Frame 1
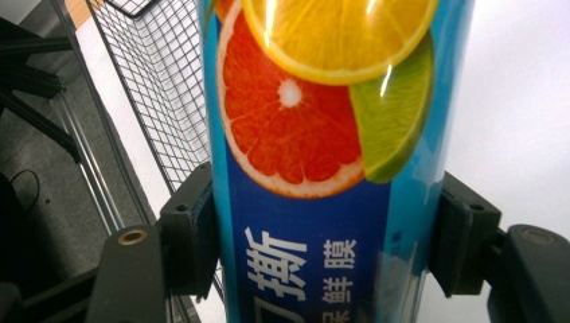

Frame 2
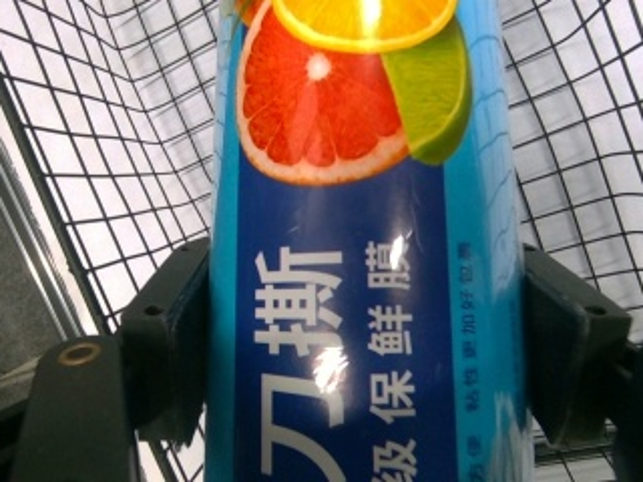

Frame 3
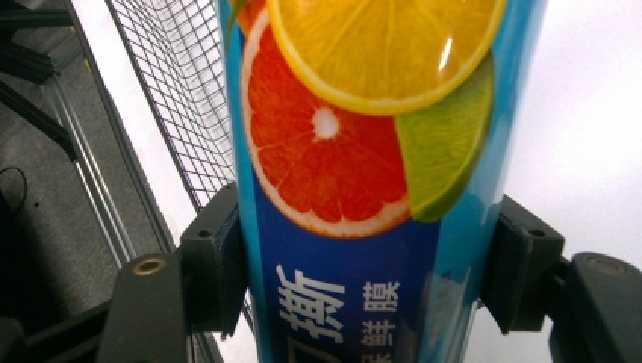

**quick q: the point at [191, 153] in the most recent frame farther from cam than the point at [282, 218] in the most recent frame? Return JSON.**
{"answer": true}

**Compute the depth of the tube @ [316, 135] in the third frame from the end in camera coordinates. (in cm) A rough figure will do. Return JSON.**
{"answer_cm": 5}

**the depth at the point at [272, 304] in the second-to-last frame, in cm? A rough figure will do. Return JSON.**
{"answer_cm": 6}

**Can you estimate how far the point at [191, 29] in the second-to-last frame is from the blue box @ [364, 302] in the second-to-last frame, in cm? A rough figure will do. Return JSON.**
{"answer_cm": 15}

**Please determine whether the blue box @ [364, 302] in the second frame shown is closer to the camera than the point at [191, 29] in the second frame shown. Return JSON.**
{"answer": true}

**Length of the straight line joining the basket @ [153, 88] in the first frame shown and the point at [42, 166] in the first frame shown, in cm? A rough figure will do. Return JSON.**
{"answer_cm": 137}

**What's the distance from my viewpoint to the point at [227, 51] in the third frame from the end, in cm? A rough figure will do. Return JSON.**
{"answer_cm": 5}

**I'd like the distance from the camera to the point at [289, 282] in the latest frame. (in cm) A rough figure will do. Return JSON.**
{"answer_cm": 7}

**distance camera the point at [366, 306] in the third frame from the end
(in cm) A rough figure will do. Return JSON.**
{"answer_cm": 7}

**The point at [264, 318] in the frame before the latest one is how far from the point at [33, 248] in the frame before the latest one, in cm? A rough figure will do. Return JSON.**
{"answer_cm": 114}

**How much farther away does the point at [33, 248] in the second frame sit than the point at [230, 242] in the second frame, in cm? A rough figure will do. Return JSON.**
{"answer_cm": 93}

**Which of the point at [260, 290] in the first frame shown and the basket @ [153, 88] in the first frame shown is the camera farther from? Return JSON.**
{"answer": "basket @ [153, 88] in the first frame shown"}

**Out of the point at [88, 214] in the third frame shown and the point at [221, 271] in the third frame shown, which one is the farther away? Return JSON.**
{"answer": "point at [88, 214] in the third frame shown"}

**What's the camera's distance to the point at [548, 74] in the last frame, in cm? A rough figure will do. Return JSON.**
{"answer_cm": 22}

